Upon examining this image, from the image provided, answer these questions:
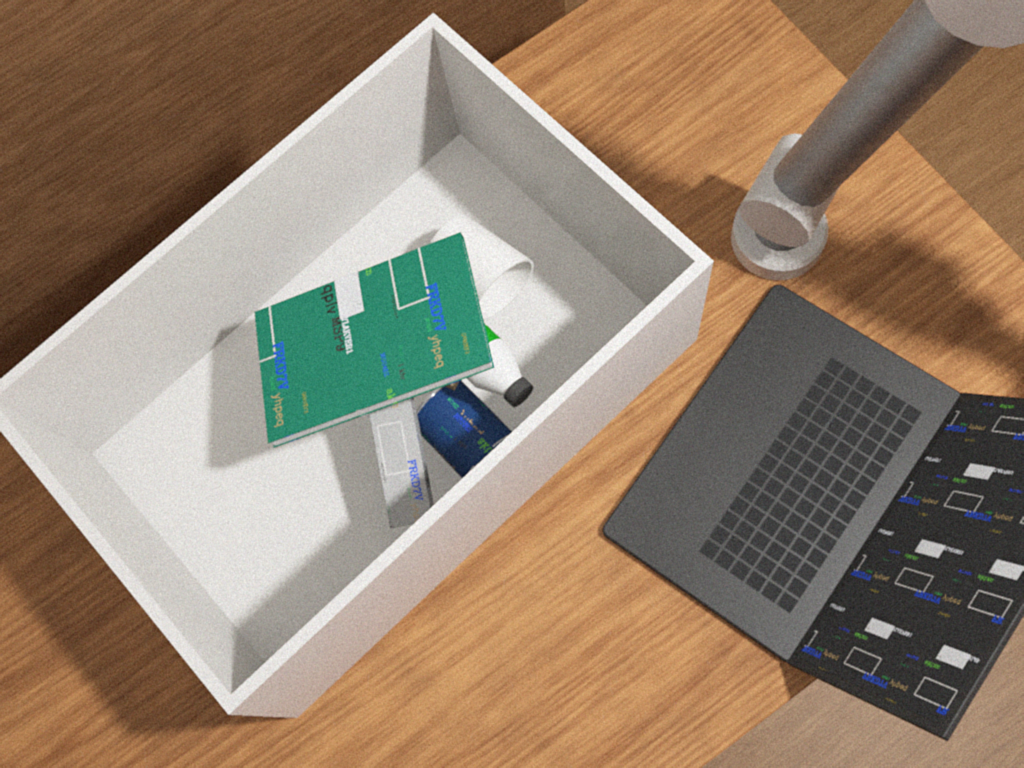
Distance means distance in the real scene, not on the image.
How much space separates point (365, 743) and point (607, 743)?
9.91 inches

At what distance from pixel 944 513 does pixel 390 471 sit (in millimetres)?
558

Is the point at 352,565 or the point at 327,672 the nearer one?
the point at 327,672

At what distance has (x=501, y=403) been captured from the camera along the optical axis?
4.115ft

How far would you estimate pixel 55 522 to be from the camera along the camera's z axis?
1.26 metres

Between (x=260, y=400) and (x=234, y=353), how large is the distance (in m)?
0.07

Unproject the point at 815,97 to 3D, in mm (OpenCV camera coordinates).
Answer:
(365, -345, 1338)

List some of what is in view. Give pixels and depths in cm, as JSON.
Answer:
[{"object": "laptop", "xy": [842, 513], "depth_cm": 117.5}, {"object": "book", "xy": [371, 340], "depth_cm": 112.7}]

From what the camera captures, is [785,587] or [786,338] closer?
[785,587]

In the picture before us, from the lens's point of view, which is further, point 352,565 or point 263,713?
point 352,565

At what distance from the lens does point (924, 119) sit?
2.17m

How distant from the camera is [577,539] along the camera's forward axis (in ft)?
3.95

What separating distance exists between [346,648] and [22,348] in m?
1.07

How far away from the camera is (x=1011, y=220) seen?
6.852 ft

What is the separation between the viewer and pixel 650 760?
1130 millimetres

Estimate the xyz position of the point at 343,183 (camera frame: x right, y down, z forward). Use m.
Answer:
(-0.190, -0.226, 1.251)

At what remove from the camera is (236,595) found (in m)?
1.22

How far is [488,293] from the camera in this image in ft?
4.22
